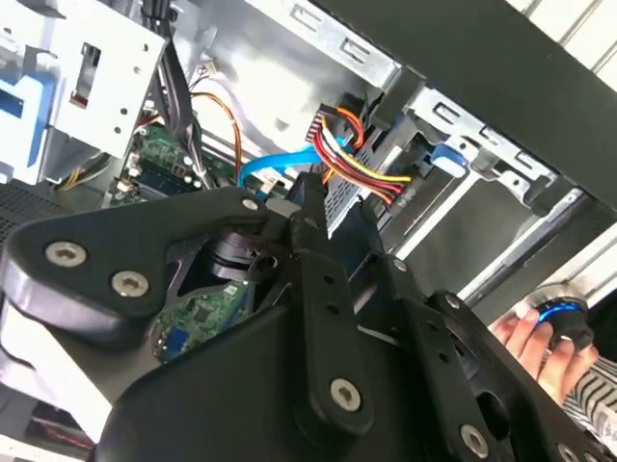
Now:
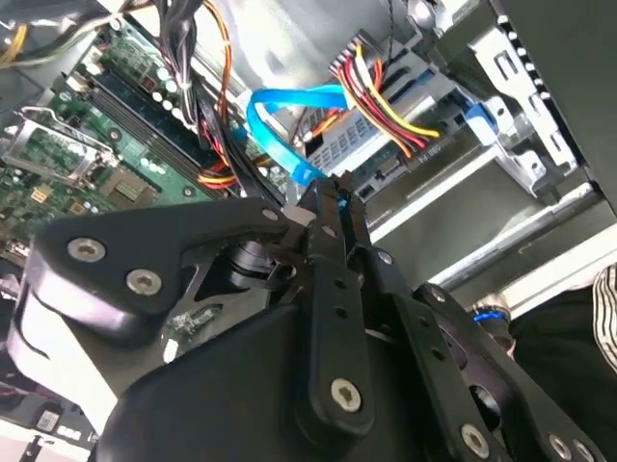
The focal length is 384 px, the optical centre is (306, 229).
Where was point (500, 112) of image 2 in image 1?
[463, 146]
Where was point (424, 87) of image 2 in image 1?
[395, 133]
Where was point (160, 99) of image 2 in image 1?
[190, 180]
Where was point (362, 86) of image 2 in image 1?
[333, 152]
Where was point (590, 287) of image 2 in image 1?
out of view
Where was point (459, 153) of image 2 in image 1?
[439, 188]
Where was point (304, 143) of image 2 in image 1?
hidden
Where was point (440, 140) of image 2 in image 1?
[412, 183]
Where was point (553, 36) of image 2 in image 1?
[478, 81]
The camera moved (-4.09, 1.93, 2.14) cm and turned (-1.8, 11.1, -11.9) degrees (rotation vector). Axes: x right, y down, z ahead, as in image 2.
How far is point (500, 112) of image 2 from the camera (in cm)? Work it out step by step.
In image 1: (463, 146)
Lens distortion: small
Corrected for the turn = (463, 146) rotated by (1.8, -11.1, 11.9) degrees = (397, 164)
Disparity in x = 397 − 500 = -103 px
Pixels from centre = 397 − 306 = 91 px
Depth = (focal length × move right − pixels from centre × move ahead) / disparity = (384 × (-4.09) − 91 × 2.14) / (-103) = (-1570.56 − 194.74) / (-103) = -1765.3 / (-103) = 17.1 cm
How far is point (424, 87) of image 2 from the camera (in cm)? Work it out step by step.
In image 1: (395, 133)
Lens distortion: small
Corrected for the turn = (395, 133) rotated by (1.8, -11.1, 11.9) degrees = (339, 136)
Disparity in x = 339 − 424 = -85 px
Pixels from centre = 339 − 306 = 33 px
Depth = (focal length × move right − pixels from centre × move ahead) / disparity = (384 × (-4.09) − 33 × 2.14) / (-85) = (-1570.56 − 70.62) / (-85) = -1641.18 / (-85) = 19.3 cm
